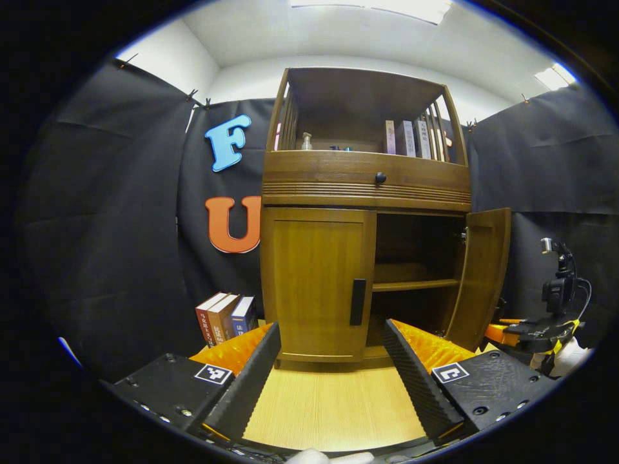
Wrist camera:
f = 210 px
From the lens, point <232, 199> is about 962 millimetres away.
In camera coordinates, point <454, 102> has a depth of 927 millimetres.
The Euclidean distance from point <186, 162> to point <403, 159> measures 1067 millimetres.
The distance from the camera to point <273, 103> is 940 millimetres.
